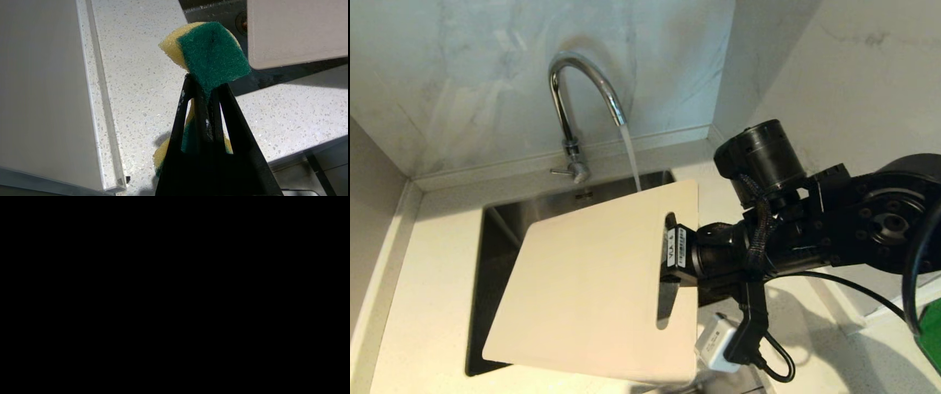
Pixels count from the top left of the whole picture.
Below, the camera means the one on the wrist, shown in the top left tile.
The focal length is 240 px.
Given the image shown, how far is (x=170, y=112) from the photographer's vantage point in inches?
12.91

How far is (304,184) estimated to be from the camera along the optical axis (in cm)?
106.0

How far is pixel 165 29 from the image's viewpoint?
396mm

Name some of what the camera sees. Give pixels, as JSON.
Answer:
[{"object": "sponge", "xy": [211, 54]}]

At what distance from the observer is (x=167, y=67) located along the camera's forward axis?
36.2 cm
